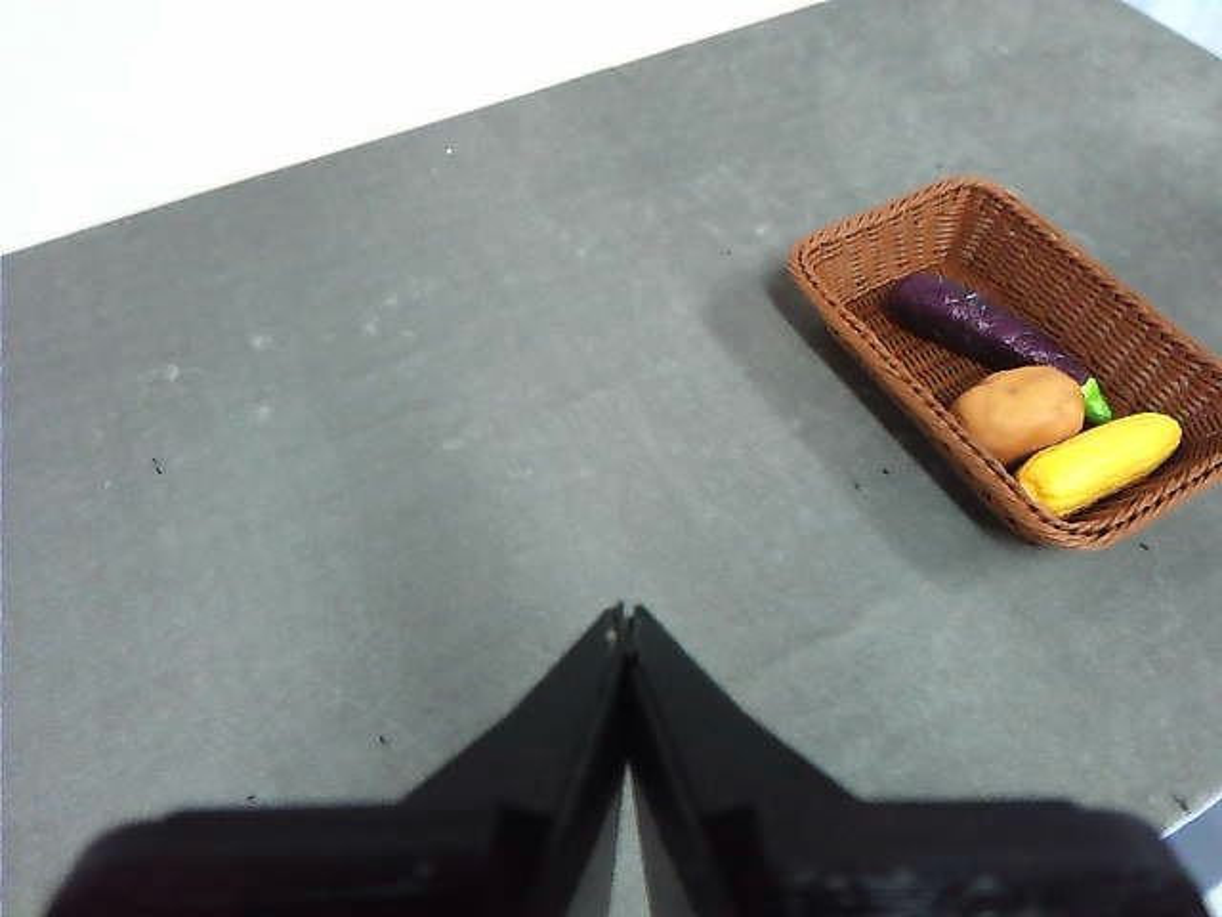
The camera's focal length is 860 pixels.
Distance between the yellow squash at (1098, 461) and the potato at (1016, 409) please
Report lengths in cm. 5.5 cm
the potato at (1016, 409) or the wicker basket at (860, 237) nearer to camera The potato
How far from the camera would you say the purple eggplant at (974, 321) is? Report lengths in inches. 23.9 in
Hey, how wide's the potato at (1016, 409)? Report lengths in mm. 75 mm
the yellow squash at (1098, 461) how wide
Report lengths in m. 0.041 m
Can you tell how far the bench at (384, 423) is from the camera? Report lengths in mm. 615 mm
